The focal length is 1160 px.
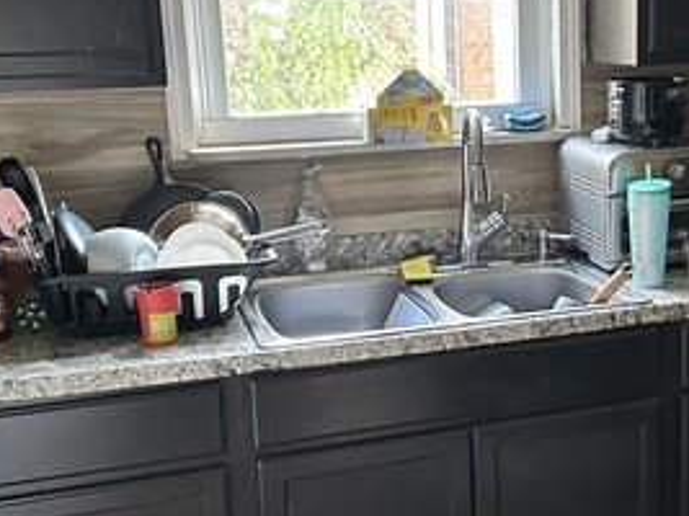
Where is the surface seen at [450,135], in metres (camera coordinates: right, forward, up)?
(0.26, 2.78, 0.30)

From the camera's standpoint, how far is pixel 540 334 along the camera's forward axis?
2.31m

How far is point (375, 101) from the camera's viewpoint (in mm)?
2769

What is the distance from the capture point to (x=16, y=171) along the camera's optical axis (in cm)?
244

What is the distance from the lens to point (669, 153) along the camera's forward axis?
2.54 metres

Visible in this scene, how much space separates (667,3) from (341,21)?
771 mm

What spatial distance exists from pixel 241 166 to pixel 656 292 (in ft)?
3.27

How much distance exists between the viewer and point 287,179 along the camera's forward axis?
9.08 feet

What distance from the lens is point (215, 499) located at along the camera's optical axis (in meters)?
2.28

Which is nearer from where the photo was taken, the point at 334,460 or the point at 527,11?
the point at 334,460

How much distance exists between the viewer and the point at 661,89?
2.59 metres

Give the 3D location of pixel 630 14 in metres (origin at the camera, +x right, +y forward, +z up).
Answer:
(0.65, 2.56, 0.56)

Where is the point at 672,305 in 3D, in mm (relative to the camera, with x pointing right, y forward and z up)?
(680, 2350, -100)

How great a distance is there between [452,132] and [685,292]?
2.33 ft

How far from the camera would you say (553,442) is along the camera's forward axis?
240cm

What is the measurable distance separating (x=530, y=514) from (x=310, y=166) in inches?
37.4

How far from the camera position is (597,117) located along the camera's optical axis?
291 cm

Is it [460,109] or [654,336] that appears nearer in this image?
[654,336]

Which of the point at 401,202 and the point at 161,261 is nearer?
the point at 161,261

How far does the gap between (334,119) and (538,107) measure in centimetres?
52

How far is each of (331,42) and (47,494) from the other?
1.22m
